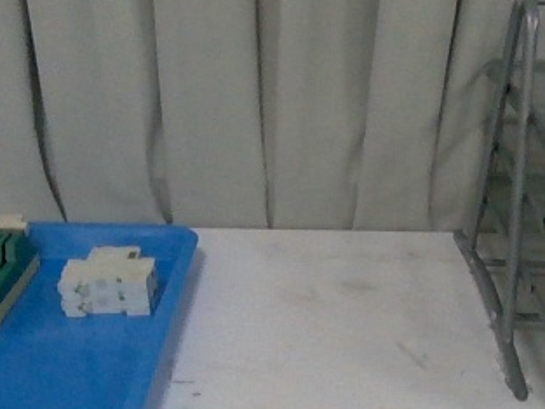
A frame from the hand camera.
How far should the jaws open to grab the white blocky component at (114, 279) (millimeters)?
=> 84 millimeters
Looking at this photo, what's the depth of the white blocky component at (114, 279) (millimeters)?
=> 603 millimeters
